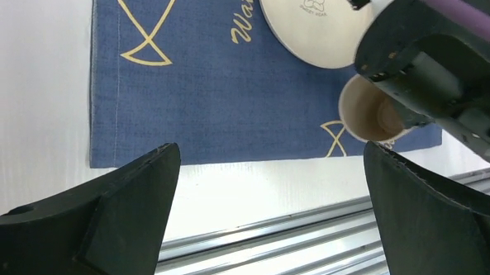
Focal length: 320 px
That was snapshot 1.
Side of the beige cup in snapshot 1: right.
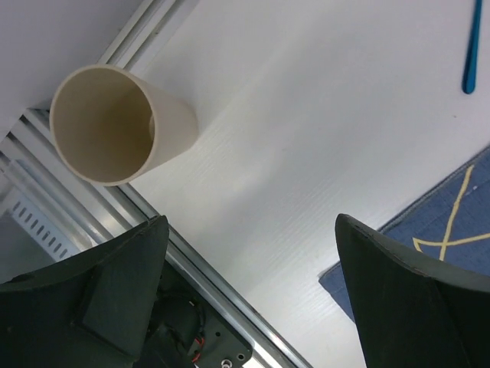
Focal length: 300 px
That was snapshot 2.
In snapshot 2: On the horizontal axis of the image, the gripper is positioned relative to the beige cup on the right.
